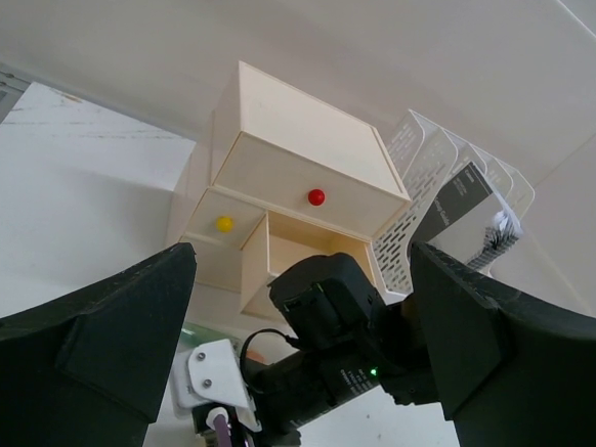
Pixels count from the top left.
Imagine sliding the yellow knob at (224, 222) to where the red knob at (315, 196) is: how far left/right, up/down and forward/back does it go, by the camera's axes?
right by 104 millimetres, then up by 29 millimetres, then back by 7 millimetres
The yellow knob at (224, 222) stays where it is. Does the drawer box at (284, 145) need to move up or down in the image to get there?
down
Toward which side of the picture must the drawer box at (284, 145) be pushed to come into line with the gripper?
right
